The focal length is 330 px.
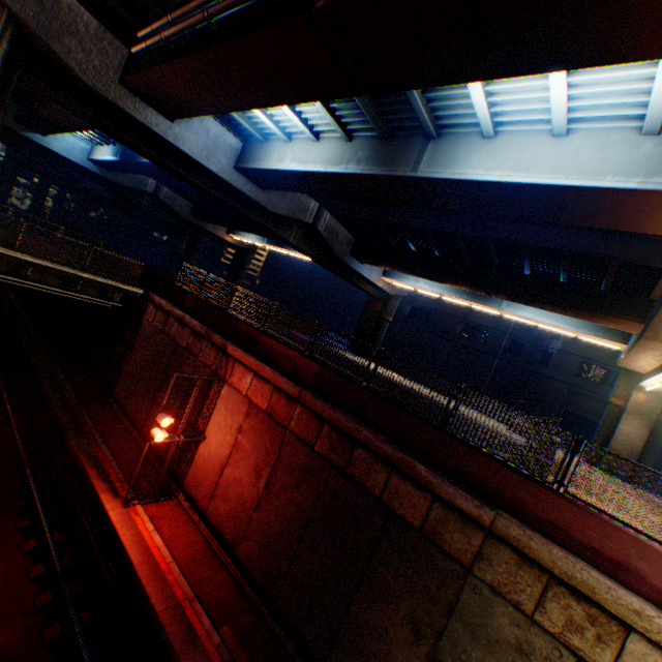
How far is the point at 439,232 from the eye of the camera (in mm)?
18297

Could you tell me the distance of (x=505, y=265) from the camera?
1908 cm

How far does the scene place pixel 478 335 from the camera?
39.2m

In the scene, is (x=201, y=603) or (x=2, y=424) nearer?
(x=201, y=603)

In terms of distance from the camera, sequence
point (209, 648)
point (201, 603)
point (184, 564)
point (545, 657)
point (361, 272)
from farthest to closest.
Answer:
point (361, 272), point (184, 564), point (201, 603), point (209, 648), point (545, 657)

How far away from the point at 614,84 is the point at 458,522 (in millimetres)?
9925

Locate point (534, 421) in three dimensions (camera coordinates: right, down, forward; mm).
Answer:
(4442, 1978, 7234)

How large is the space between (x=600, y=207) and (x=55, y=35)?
17476 mm

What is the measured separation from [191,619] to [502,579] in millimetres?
7829

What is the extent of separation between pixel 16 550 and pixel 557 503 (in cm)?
1455

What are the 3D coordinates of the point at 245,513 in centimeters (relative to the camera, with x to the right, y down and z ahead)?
(-286, 611, 1108)

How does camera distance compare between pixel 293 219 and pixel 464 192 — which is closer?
pixel 464 192

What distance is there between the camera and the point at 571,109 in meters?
7.89

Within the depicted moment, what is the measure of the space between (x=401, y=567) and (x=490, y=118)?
38.6ft

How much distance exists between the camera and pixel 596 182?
7.71 m

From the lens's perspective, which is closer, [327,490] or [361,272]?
[327,490]

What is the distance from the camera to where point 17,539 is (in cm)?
1012

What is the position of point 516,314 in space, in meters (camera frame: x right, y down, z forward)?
(12.97, -1.12, 23.12)

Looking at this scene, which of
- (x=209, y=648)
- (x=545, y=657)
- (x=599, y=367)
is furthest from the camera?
(x=599, y=367)

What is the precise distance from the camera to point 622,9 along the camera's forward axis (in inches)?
171

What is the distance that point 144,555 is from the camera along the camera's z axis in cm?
991

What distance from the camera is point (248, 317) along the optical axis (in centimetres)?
2648

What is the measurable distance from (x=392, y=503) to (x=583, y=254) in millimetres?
13366
